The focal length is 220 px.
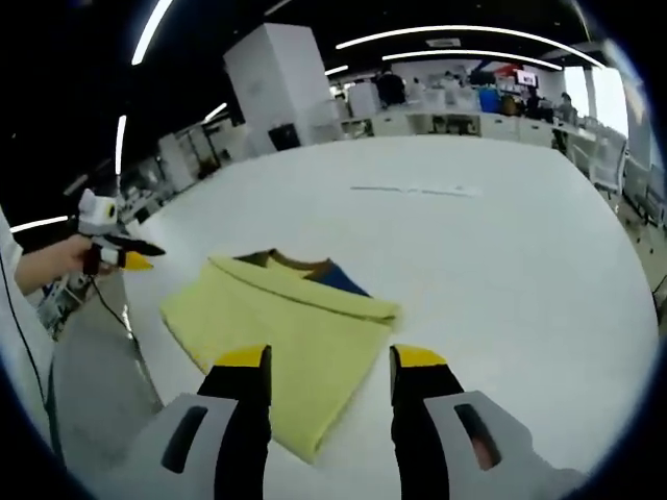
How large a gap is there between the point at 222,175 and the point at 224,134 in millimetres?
6078

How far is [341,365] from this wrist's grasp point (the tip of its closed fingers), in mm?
83

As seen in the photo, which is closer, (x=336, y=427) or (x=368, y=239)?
(x=336, y=427)

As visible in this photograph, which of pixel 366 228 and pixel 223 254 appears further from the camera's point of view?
pixel 223 254

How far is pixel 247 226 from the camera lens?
1.700ft

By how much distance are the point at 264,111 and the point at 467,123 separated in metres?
3.670

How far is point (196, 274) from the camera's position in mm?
408

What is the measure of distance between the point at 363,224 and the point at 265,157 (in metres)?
1.237

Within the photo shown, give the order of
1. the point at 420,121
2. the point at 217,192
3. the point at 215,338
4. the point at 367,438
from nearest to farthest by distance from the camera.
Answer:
the point at 367,438, the point at 215,338, the point at 217,192, the point at 420,121

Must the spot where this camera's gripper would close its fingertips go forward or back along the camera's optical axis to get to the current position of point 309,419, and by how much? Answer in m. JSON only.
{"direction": "forward", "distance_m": 0.026}

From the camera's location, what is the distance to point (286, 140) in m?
2.357

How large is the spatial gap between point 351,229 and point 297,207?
19.2 cm

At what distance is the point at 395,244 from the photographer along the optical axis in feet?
1.041

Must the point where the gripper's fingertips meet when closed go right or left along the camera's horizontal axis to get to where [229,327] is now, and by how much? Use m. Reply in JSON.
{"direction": "left", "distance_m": 0.148}

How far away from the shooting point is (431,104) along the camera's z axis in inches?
66.49

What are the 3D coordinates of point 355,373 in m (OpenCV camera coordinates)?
(0.024, 0.113, 0.181)

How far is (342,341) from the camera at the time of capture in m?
0.213

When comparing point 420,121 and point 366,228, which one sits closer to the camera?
point 366,228

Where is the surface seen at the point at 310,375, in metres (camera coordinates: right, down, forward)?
(-0.019, 0.121, 0.190)

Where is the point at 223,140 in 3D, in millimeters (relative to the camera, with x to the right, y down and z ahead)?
(-3449, -3599, 5935)

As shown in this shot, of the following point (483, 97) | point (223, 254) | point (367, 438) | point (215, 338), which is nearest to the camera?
point (367, 438)

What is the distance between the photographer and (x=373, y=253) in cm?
31.5

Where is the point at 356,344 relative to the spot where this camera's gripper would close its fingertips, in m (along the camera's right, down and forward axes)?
(0.015, 0.037, 0.076)

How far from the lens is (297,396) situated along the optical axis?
0.175m

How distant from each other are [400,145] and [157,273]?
3.099ft

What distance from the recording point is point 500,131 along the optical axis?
1376mm

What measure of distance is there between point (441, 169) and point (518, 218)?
27.4cm
